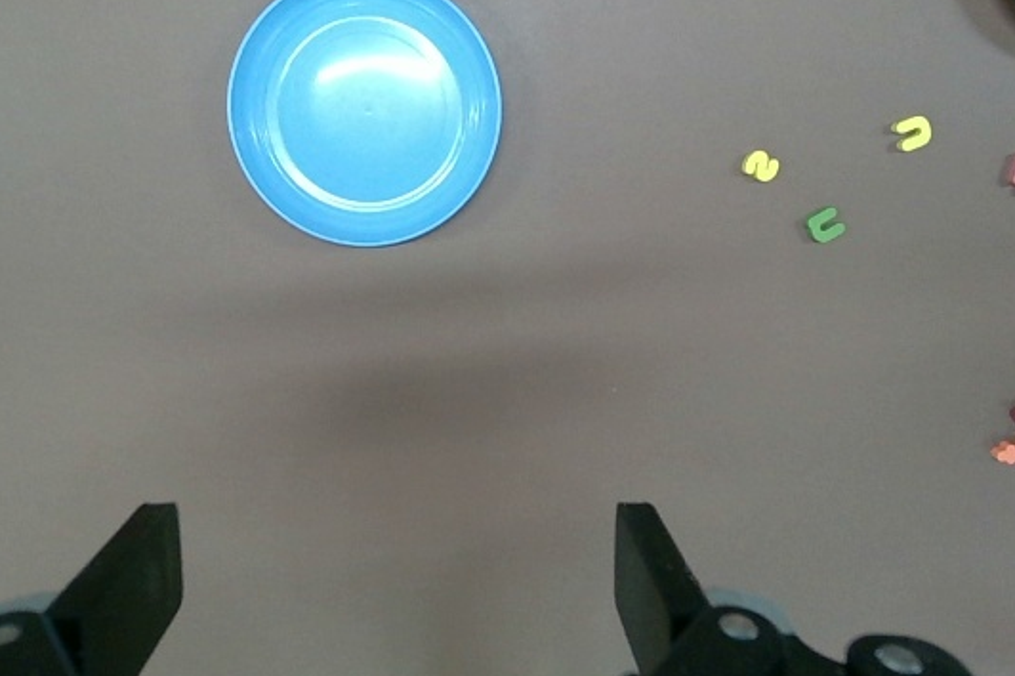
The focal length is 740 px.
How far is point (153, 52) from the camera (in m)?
0.55
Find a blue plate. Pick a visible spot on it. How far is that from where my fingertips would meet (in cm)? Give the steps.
Where the fingertips would meet: pixel (400, 519), depth ≈ 16.4 cm
Blue plate: pixel (361, 86), depth ≈ 54.9 cm
Forward = object depth - fingertip depth = 54.9 - 16.4 = 38.5 cm
Right of the fingertips ≈ -5.3 cm
Down from the fingertips ≈ -17.5 cm
Distance = sqrt(forward^2 + right^2 + down^2) = sqrt(38.5^2 + (-5.3)^2 + (-17.5)^2) = 42.6 cm
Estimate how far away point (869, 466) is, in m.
0.60
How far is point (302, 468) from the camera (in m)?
0.60
